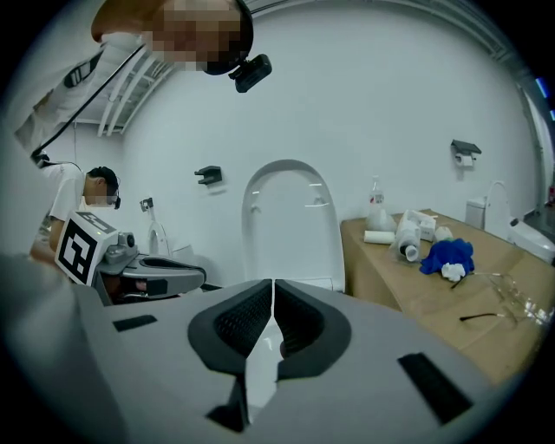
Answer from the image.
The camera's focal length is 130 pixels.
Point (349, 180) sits 0.618 m from the camera.
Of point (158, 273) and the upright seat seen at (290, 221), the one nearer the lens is point (158, 273).
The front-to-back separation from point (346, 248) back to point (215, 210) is 0.414 m.
